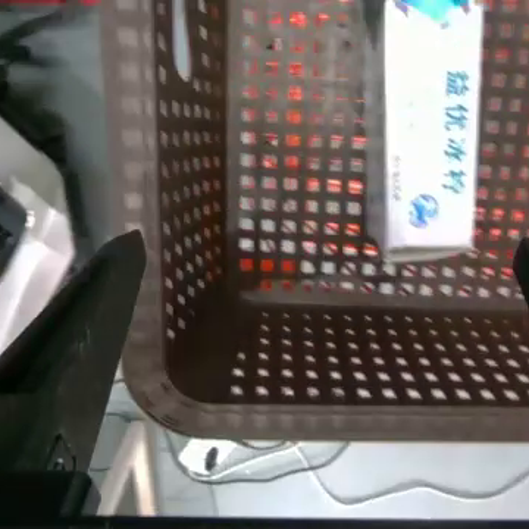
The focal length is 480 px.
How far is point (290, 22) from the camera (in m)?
0.227
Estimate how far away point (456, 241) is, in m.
0.204
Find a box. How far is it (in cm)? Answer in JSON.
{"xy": [431, 132], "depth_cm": 18.9}
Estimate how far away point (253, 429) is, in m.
0.201
